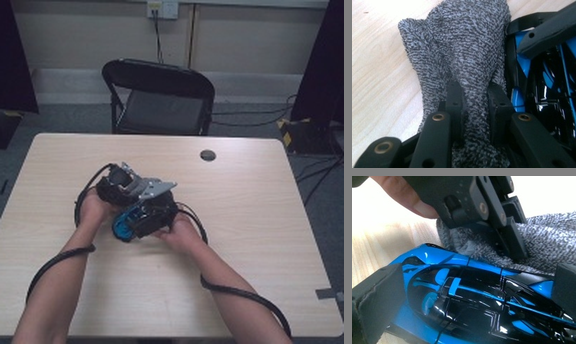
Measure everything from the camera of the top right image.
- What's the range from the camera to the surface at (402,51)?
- The camera is 13.7 cm from the surface at (402,51).
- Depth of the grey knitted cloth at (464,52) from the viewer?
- Maybe 8.1 cm.
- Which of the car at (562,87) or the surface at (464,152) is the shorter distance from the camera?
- The surface at (464,152), by the look of it.
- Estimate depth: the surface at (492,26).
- The surface at (492,26) sits about 8.5 cm away.
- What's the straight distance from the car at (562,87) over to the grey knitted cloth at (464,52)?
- 6.8 cm or so.
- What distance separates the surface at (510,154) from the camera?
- Around 6.8 cm.
